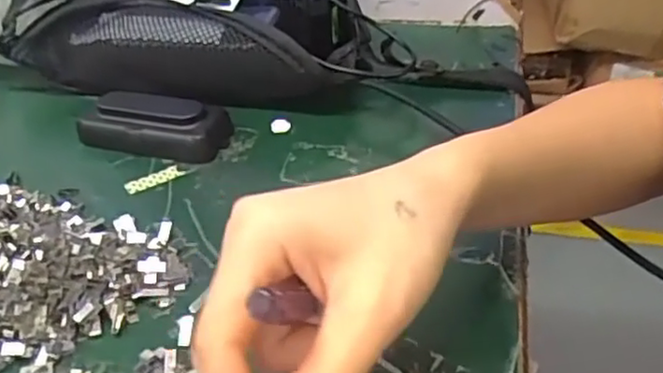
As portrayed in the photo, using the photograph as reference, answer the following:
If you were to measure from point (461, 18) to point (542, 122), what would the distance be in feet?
1.004

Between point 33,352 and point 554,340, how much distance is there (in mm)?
1145

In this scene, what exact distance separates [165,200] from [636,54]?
1192mm

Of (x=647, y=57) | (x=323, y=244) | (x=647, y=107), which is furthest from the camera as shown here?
(x=647, y=57)

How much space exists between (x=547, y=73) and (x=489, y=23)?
99.2cm

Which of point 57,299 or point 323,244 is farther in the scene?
point 57,299

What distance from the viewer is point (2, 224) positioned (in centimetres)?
37.8

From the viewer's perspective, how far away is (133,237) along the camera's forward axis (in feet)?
1.250

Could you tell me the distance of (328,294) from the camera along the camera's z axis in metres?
0.216

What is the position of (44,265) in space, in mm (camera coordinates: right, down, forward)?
(-152, 41, 350)

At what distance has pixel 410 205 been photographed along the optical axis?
0.752ft

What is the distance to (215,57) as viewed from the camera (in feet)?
1.542

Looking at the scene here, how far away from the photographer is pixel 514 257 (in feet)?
1.181

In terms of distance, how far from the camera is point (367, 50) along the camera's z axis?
1.723 feet

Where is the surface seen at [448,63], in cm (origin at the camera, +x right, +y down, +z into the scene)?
(9.5, -10.1, 52.9)

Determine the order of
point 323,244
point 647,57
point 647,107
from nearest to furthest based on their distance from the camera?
point 323,244 → point 647,107 → point 647,57

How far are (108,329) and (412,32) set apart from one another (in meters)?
0.368

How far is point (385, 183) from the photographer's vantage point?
0.776 feet

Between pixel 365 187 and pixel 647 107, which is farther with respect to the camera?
pixel 647 107

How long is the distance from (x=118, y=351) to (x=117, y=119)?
190 millimetres

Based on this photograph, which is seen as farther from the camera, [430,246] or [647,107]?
[647,107]

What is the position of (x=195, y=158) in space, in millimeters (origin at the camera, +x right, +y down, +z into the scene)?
(-92, -19, 446)

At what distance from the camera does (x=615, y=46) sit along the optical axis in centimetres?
130.9
